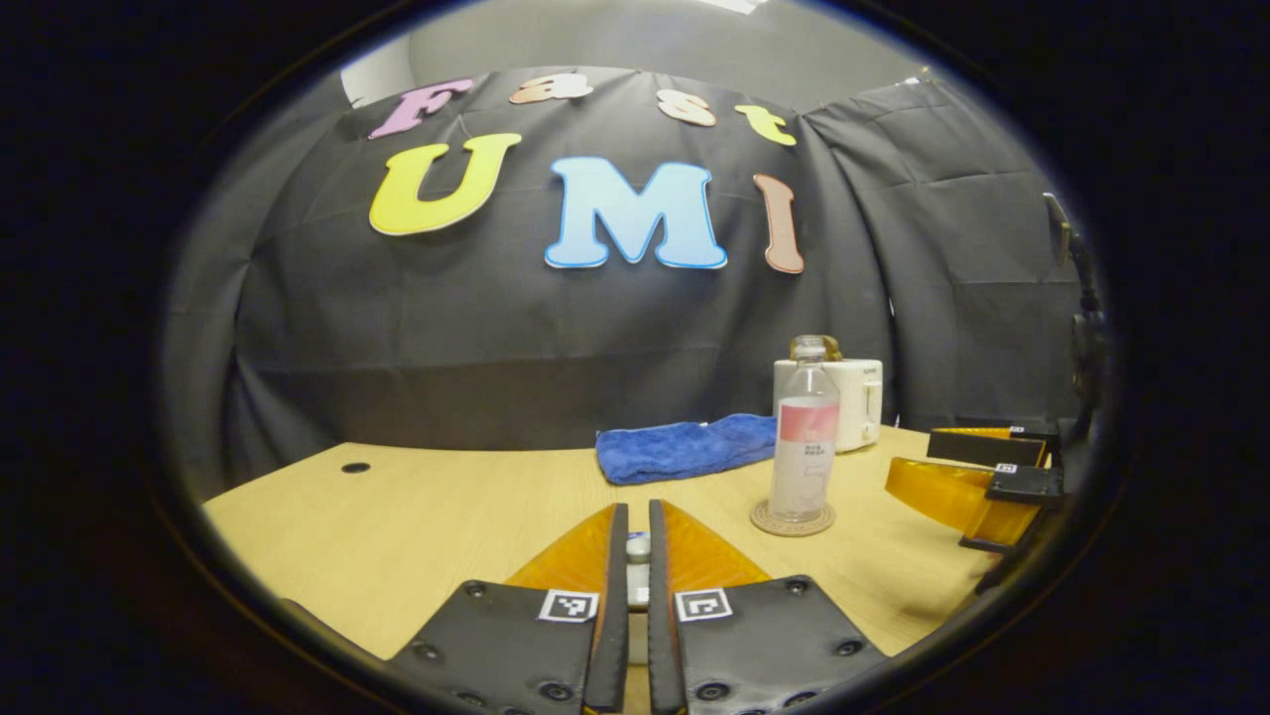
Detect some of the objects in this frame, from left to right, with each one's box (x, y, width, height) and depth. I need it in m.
- yellow letter U: [369, 133, 153, 102], 0.456 m
- blue letter M: [545, 157, 182, 112], 0.605 m
- blue towel: [596, 414, 181, 72], 0.500 m
- round cork coaster: [750, 500, 85, 37], 0.287 m
- brown letter I: [753, 174, 51, 100], 0.685 m
- clear plastic bottle: [768, 336, 71, 186], 0.251 m
- white toaster: [773, 359, 110, 94], 0.426 m

